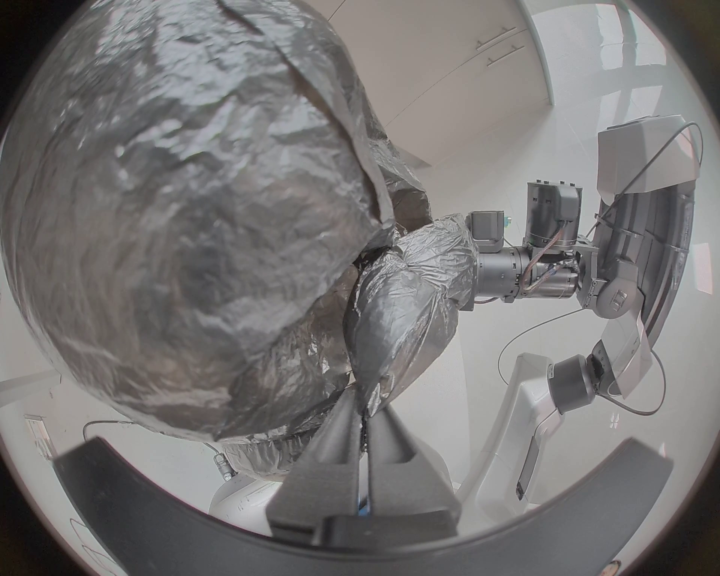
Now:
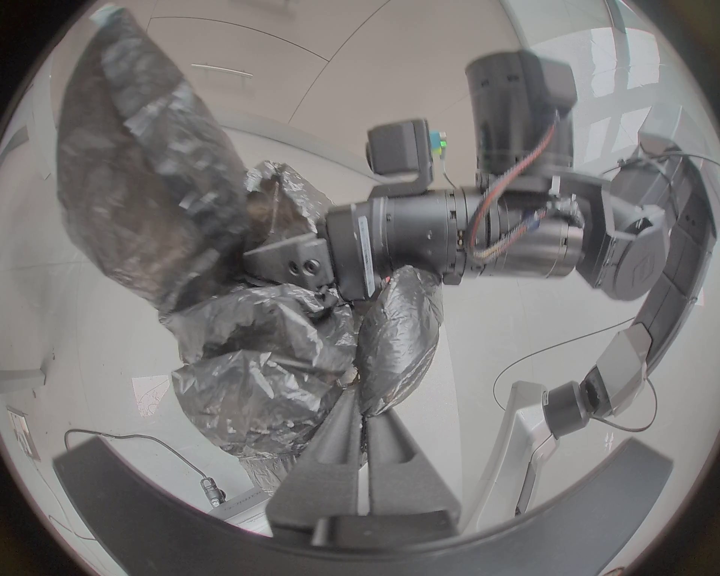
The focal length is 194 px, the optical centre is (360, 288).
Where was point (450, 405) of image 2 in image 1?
[457, 378]
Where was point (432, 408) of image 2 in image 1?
[438, 380]
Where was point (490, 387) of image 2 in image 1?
[496, 360]
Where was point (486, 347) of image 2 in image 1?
[493, 319]
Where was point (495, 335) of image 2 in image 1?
[501, 307]
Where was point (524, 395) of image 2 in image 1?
[529, 365]
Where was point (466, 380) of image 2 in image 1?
[472, 352]
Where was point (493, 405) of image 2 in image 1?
[499, 378]
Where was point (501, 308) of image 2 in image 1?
hidden
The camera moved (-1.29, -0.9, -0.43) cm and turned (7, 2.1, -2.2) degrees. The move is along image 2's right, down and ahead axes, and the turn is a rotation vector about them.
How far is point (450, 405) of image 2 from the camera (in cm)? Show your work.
Same point in image 1: (457, 378)
Lens distortion: too large to triangulate
Estimated depth ≈ 83.2 cm
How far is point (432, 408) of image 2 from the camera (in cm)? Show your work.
Same point in image 1: (438, 380)
Lens distortion: too large to triangulate
Estimated depth ≈ 74.1 cm
